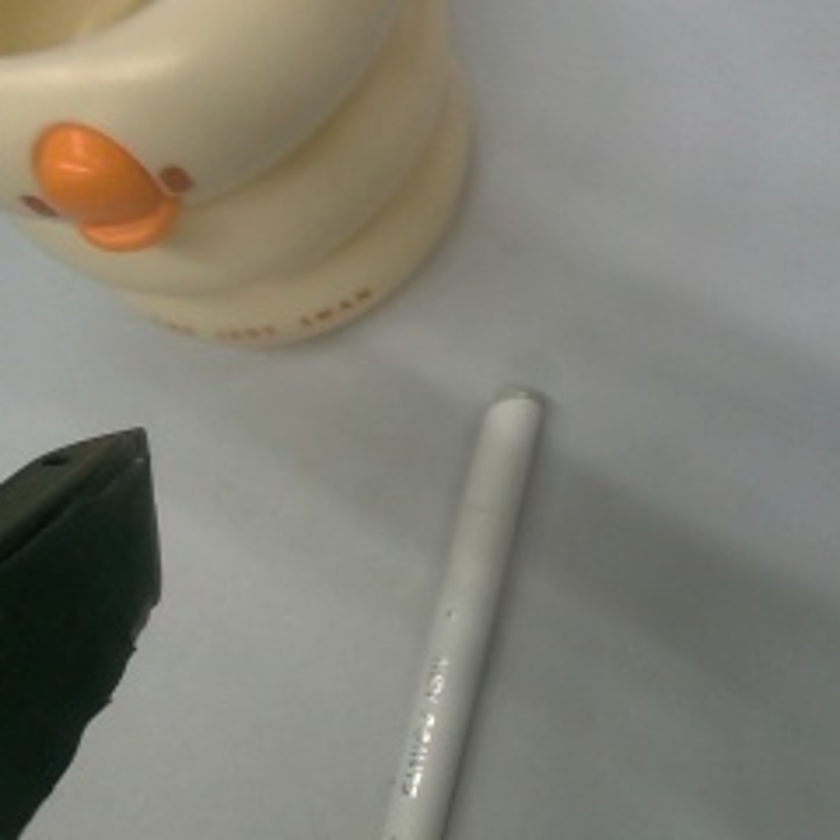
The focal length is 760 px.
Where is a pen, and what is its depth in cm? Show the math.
Location: (463, 631)
Edge pixels: (437, 609), (495, 623)
Span in the image = √((495 - 437)² + (623 - 609)²) = 60 px
Real span ≈ 1.3 cm
Depth = focal length · real span / span in the image = 760 · 1.3 / 60 = 16.5 cm
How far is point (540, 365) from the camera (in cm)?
18.6
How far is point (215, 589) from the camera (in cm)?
18.7
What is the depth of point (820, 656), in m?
0.161
